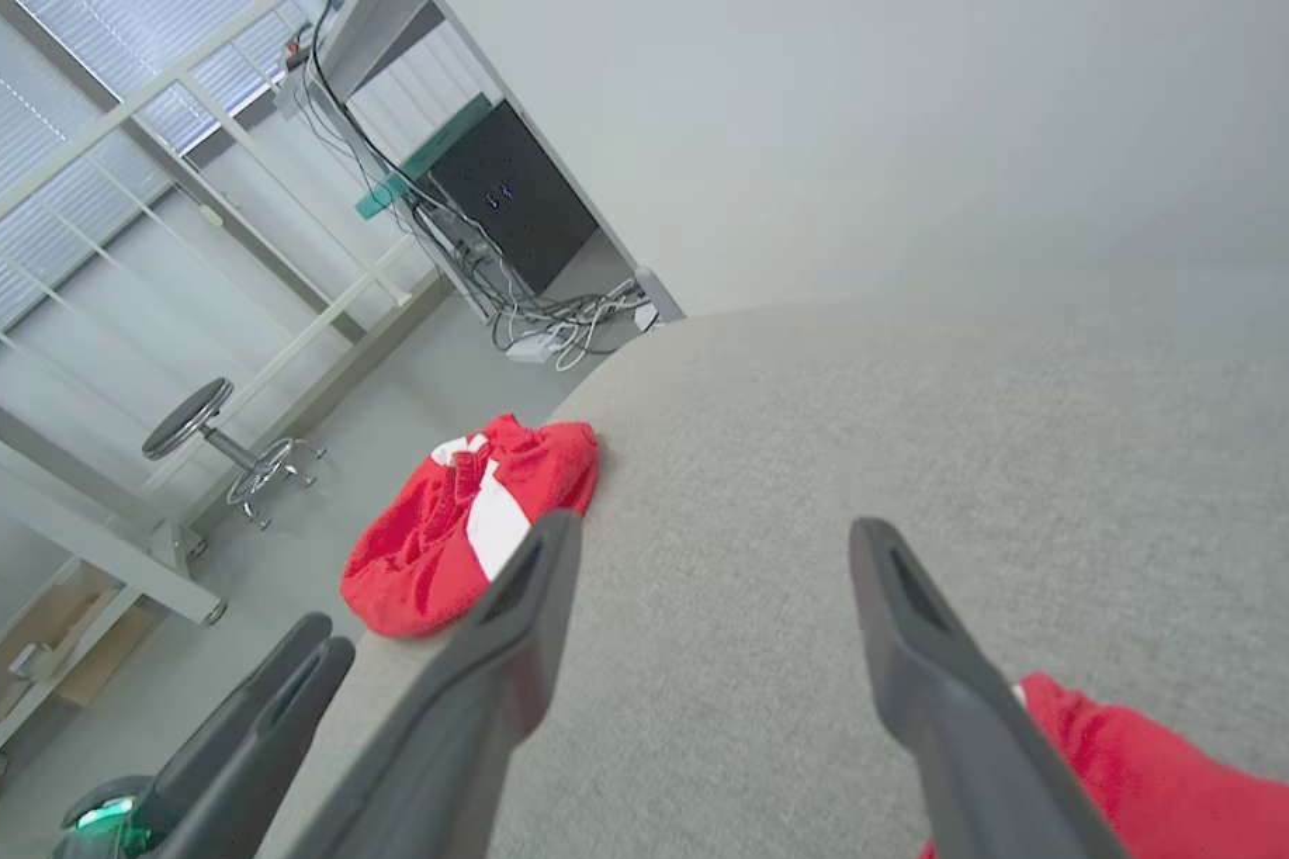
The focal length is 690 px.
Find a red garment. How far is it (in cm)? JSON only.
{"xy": [505, 475], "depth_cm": 41.8}
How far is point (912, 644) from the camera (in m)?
0.081
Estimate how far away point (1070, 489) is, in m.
0.249
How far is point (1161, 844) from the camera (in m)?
0.144
